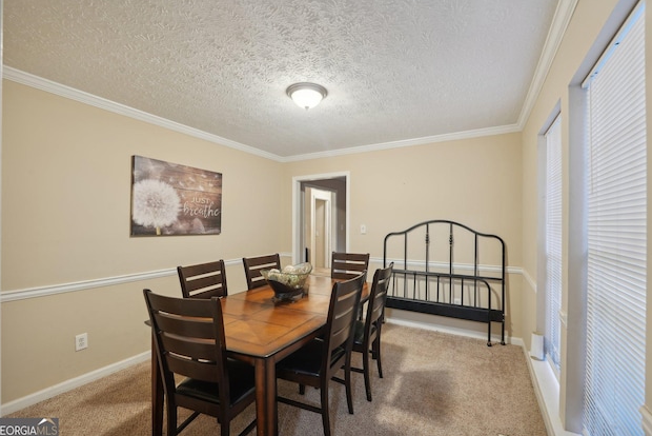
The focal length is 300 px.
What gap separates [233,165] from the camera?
12.7ft

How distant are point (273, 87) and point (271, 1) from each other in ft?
3.00

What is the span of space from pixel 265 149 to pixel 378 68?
2.52 m

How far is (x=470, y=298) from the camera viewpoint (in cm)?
336

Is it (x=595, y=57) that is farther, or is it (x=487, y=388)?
(x=487, y=388)

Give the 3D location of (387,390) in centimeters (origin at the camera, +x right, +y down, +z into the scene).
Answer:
(47, 131, 228)

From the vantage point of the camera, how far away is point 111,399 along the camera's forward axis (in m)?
2.20

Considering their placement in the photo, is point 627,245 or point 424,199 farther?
point 424,199

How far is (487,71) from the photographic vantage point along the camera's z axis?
2034mm

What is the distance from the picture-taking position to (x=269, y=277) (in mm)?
2102

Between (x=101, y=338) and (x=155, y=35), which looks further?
(x=101, y=338)

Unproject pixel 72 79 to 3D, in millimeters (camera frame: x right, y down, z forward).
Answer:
(-1861, -1014, 2186)

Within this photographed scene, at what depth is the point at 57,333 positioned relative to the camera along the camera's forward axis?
230cm

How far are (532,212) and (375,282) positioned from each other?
163 cm

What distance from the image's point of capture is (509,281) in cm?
322

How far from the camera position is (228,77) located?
2154 mm

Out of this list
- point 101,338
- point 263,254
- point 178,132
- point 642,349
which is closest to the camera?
point 642,349

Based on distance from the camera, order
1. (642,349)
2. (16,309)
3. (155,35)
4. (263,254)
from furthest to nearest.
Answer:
1. (263,254)
2. (16,309)
3. (155,35)
4. (642,349)

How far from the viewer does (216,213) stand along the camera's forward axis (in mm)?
3585

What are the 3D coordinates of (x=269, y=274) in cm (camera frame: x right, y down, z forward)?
(-40, 40, 211)

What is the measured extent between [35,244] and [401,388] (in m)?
2.92

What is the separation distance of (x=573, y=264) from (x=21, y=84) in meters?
3.63

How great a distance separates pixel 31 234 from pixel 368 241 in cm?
330
